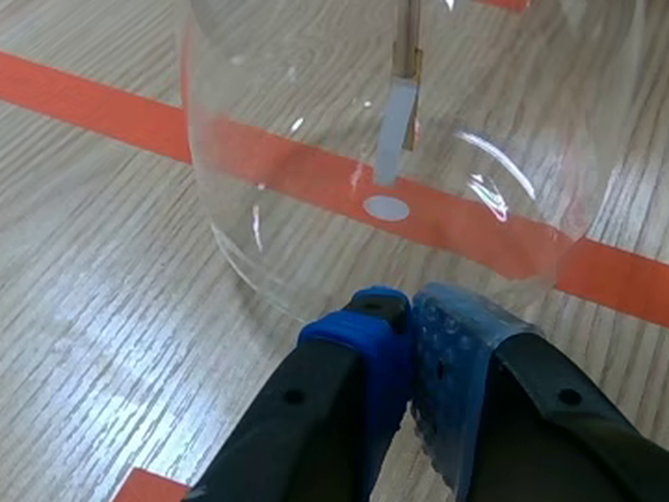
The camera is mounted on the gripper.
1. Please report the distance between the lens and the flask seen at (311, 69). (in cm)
Depth: 23.5 centimetres.
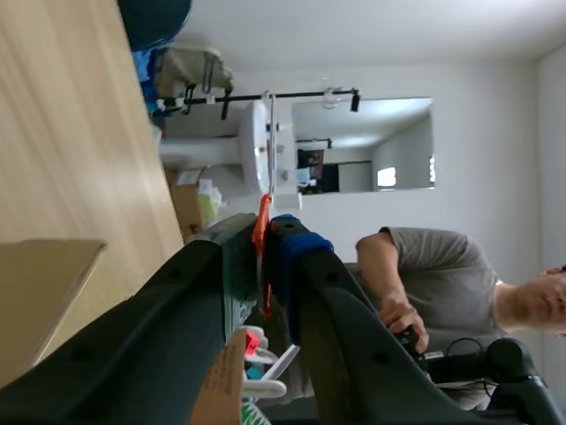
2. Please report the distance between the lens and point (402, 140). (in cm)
Depth: 279.7 centimetres.
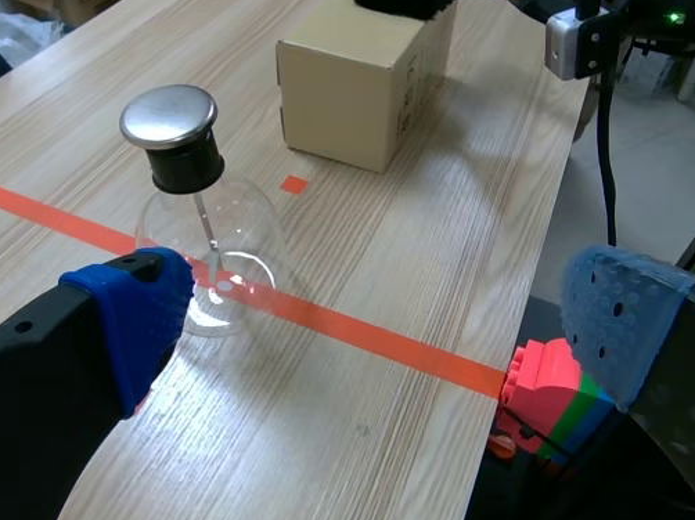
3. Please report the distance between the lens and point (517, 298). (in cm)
Depth: 38.5 centimetres.
